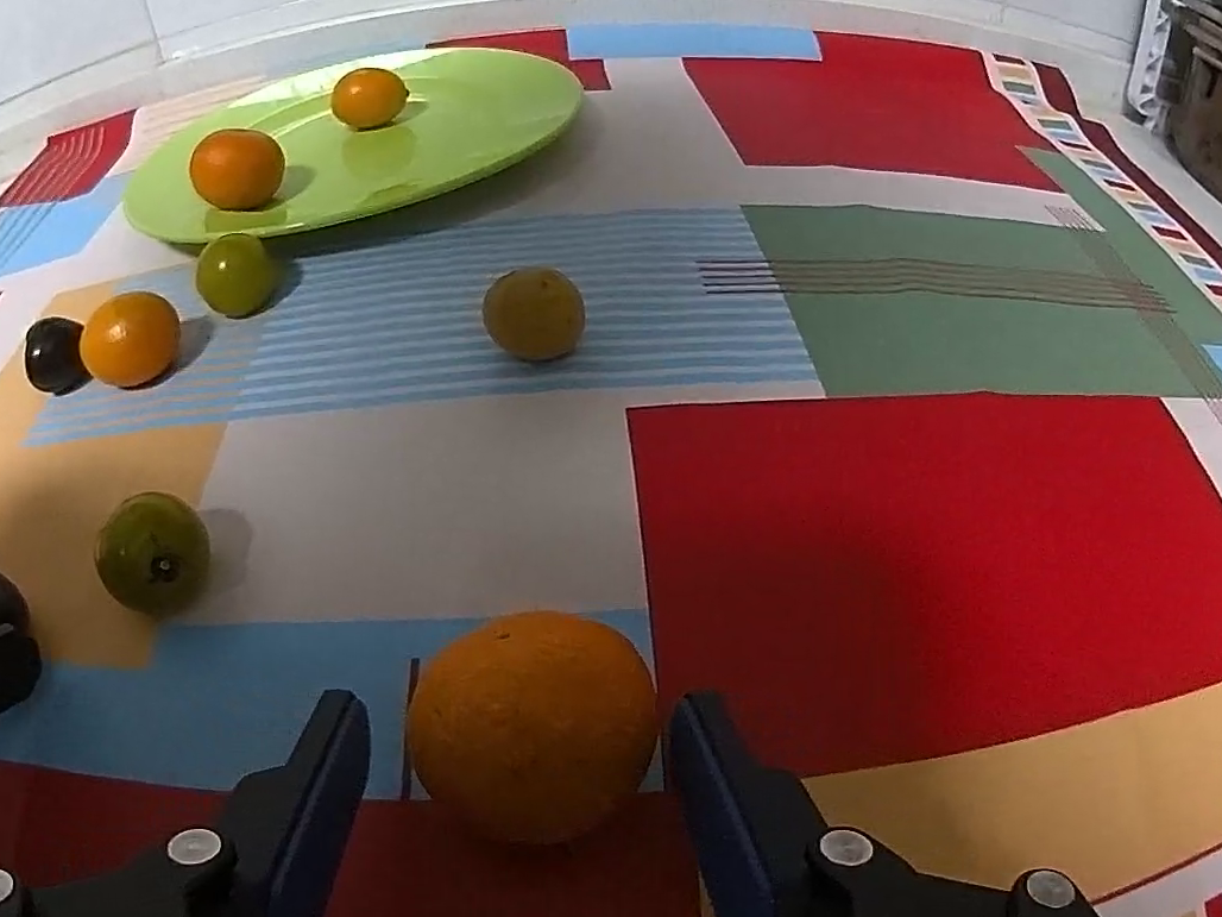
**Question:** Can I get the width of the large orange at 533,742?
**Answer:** roughly 3.9 centimetres

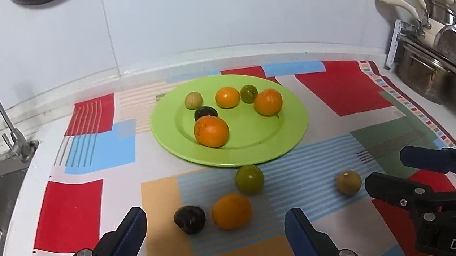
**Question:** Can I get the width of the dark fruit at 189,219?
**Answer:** roughly 2.6 centimetres

